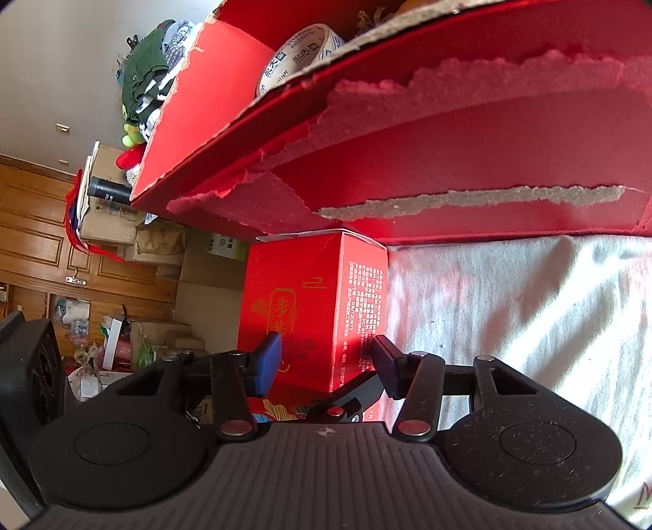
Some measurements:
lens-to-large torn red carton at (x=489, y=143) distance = 6.6 cm.
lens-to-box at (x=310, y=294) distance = 15.8 cm.
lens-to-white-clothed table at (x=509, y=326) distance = 12.7 cm.
